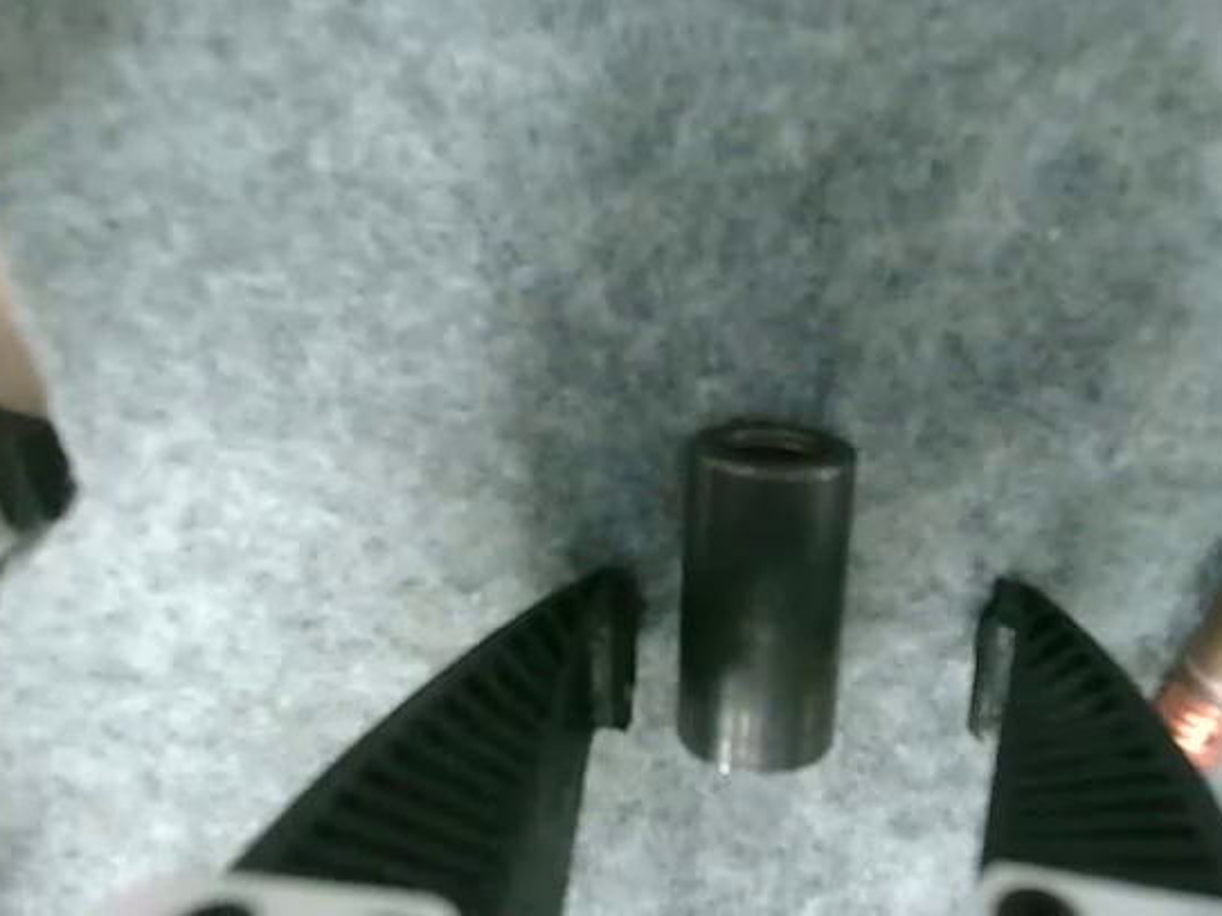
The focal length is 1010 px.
true width of the black sleeve at (764, 590): 0.020 metres
the black sleeve at (764, 590) measured length: 0.043 metres
